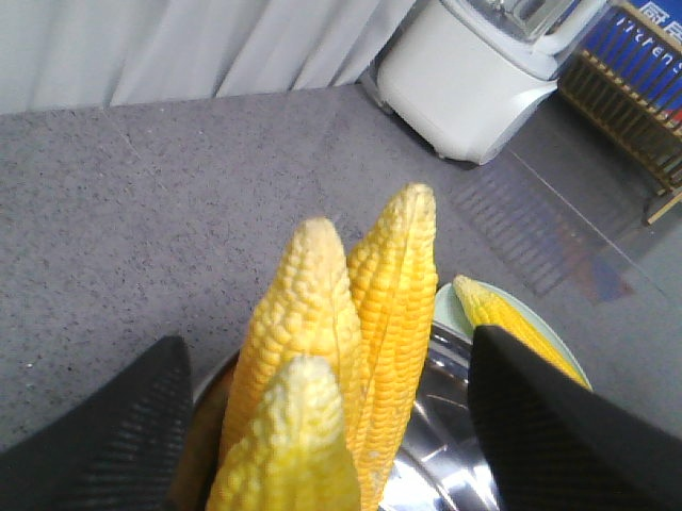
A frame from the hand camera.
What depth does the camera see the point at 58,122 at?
about 17.1 inches
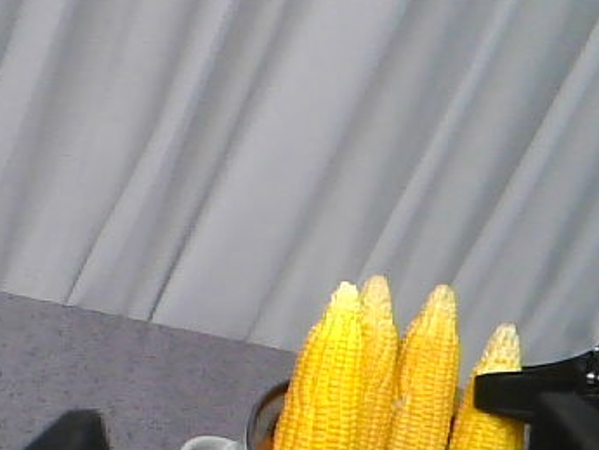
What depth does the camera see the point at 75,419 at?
about 4.3 inches
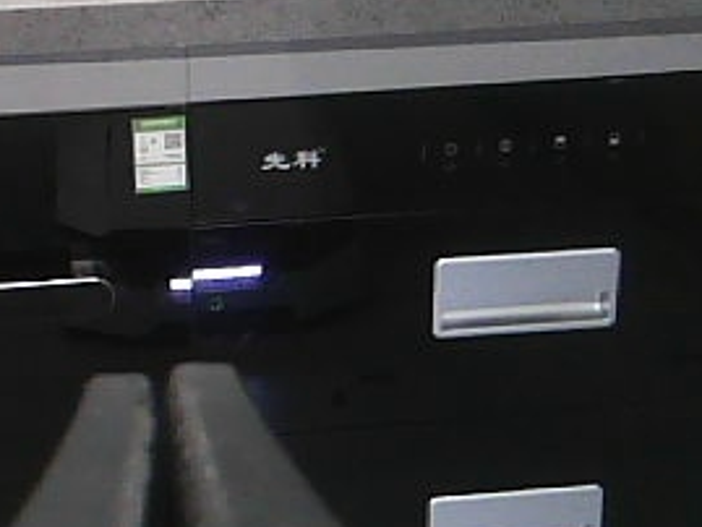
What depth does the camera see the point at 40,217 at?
about 41.2 inches
